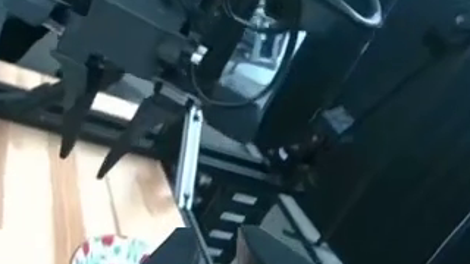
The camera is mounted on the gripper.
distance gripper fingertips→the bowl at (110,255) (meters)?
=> About 0.351 meters.
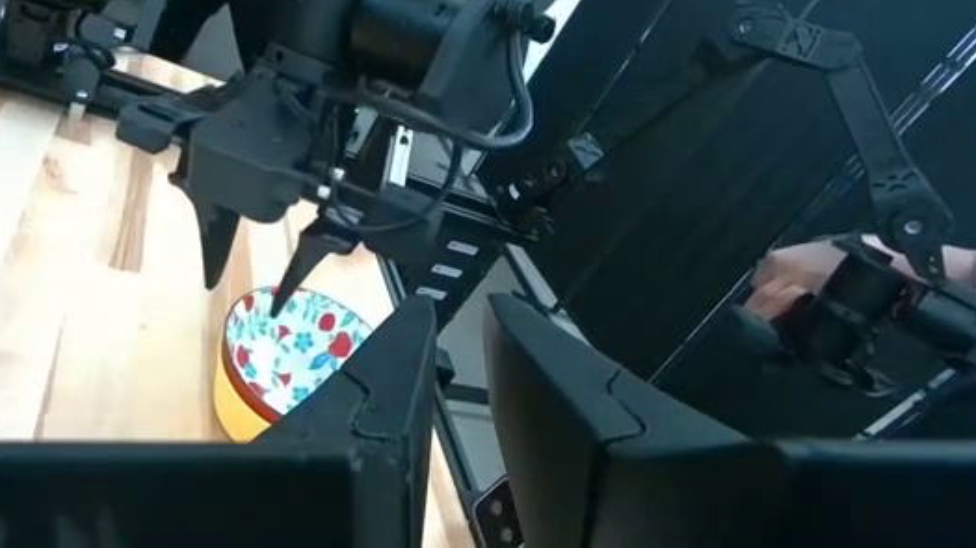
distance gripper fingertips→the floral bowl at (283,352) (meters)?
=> About 0.349 meters.
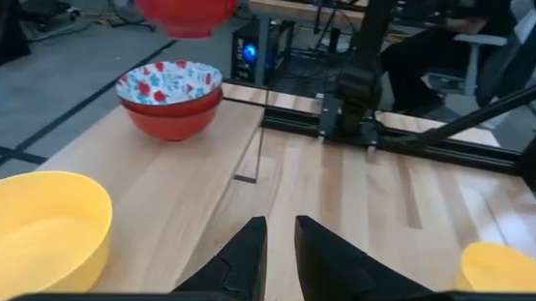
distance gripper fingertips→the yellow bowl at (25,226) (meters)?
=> About 0.246 meters.
